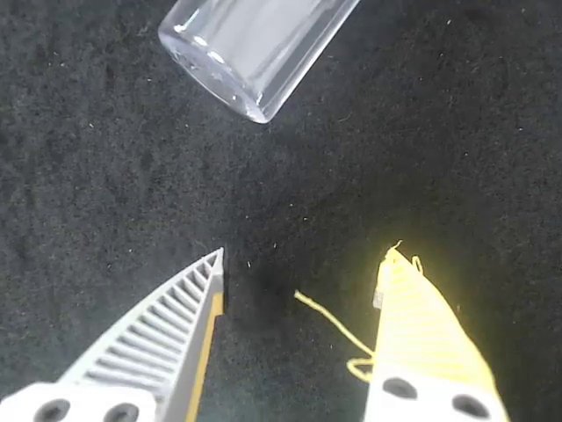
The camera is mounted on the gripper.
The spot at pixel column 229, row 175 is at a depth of 0.143 metres.
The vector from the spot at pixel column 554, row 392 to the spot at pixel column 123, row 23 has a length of 0.203 metres.
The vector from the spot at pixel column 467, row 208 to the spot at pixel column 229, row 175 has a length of 0.086 metres.
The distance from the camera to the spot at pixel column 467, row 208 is 0.143 metres.
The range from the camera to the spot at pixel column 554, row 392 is 0.140 metres.
